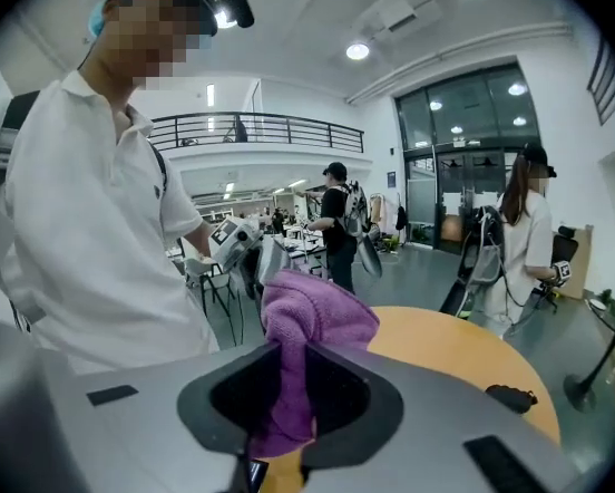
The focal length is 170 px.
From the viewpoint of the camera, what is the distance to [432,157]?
3.580 meters

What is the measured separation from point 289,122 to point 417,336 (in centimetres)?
504.7

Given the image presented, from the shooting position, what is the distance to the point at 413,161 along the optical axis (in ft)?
13.348

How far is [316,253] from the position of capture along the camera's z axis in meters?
1.958

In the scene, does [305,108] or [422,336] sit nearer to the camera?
[422,336]

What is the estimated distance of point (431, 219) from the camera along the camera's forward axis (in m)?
3.985

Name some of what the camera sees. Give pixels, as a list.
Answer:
- cloth (311, 317)

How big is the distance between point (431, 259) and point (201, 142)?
5901mm

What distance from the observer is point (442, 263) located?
10.226ft

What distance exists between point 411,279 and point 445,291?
1.973ft

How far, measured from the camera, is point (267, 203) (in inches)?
165.04

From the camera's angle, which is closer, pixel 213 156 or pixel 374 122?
pixel 213 156

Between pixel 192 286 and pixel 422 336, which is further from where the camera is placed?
pixel 192 286

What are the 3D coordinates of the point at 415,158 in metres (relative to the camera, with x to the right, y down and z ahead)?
(2.965, -2.423, 4.011)

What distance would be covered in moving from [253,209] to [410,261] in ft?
12.923

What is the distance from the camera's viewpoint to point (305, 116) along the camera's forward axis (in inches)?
162.40

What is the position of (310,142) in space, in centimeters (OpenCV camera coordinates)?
(10.8, -287.1, 427.8)

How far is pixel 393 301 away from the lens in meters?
2.139
